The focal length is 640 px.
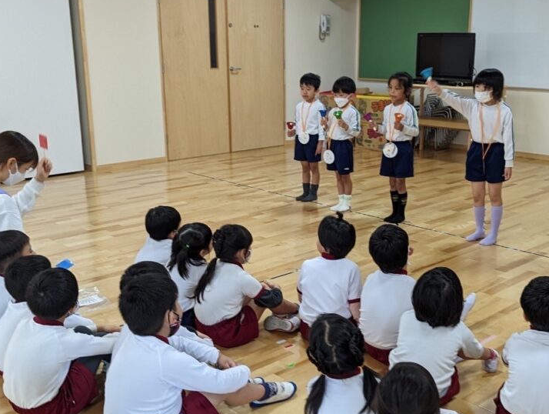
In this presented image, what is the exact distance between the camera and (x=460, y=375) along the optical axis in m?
2.68

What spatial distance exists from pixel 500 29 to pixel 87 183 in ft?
17.0

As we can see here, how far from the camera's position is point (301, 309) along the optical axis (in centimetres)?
299

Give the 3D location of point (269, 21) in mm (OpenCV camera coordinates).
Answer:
(-58, -2404, 8515)

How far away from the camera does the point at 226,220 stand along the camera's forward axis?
518cm

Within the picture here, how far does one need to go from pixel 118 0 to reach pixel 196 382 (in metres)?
6.02

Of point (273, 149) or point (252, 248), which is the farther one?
point (273, 149)

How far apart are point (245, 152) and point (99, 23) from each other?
2.40 metres

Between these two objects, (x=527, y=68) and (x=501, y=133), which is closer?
(x=501, y=133)

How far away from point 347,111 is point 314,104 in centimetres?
52

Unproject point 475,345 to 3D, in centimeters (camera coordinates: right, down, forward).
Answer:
(76, 52, 236)

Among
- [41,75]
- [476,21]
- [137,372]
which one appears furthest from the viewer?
[476,21]

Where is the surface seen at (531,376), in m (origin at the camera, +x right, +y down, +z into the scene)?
(0.86, 0.57, 2.08)

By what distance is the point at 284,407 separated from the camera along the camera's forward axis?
2491mm

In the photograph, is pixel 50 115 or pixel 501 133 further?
pixel 50 115

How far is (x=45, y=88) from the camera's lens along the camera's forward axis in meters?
6.84

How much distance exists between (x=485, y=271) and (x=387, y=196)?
2101 mm

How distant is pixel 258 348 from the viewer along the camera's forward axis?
2.99 m

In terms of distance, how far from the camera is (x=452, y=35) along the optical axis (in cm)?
780

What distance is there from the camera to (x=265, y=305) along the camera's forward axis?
3.05 metres

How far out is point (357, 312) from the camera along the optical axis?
2863 mm

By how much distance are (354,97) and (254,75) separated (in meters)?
3.28

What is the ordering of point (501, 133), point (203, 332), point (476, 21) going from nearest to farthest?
point (203, 332)
point (501, 133)
point (476, 21)
